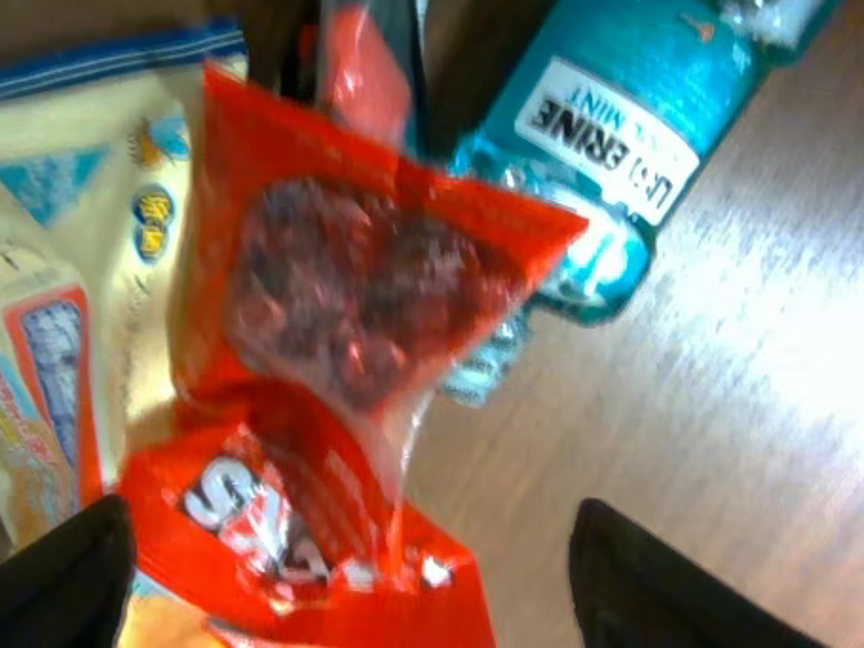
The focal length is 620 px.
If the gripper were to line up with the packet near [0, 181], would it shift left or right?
left
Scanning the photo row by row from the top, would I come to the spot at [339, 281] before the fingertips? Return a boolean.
true
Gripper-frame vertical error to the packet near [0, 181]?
0.030 m up
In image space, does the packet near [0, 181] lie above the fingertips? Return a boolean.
true
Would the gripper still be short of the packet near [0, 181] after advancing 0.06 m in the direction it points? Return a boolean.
true
